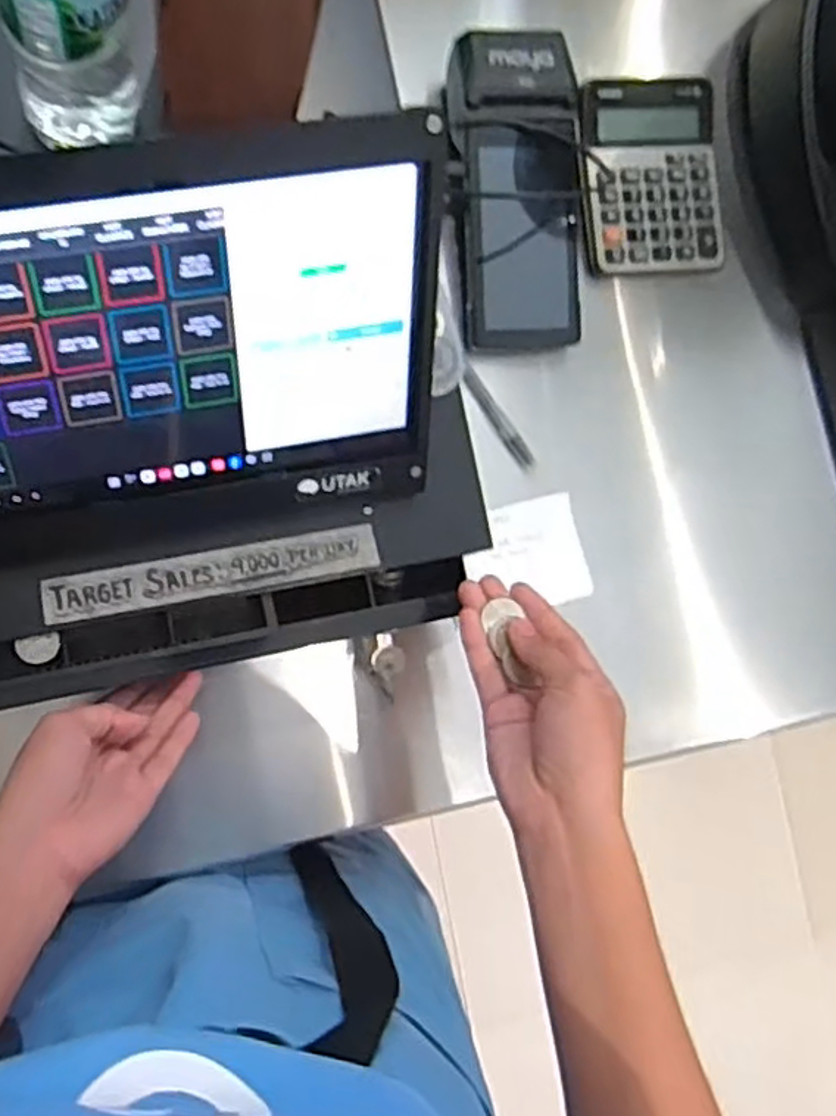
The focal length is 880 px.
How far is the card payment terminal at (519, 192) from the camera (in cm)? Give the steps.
Opposite edges: (507, 30), (519, 355)
True size: about 22.9 cm
Size in pixels = sqrt((519 - 507)^2 + (355 - 30)^2) = 325 px
Depth = focal length * true size / size in pixels = 880 * 22.9 / 325 = 62.0 cm
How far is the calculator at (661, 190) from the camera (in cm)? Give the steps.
Opposite edges: (653, 79), (651, 275)
True size: about 14.5 cm
Size in pixels = sqrt((653 - 651)^2 + (275 - 79)^2) = 196 px
Depth = focal length * true size / size in pixels = 880 * 14.5 / 196 = 65.1 cm
